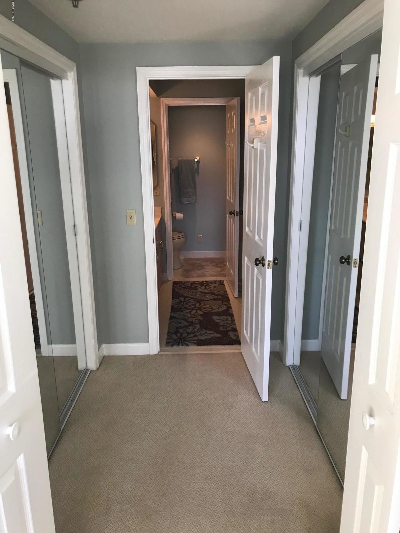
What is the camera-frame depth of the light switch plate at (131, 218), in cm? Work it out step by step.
Edge pixels: (130, 209), (131, 225)
Physical size across the line of sight ~ 11.8 cm
Size in pixels = sqrt((131 - 130)**2 + (225 - 209)**2) = 16 px
Focal length ~ 430 px
Depth = focal length * physical size / size in pixels = 430 * 11.8 / 16 = 317.1 cm
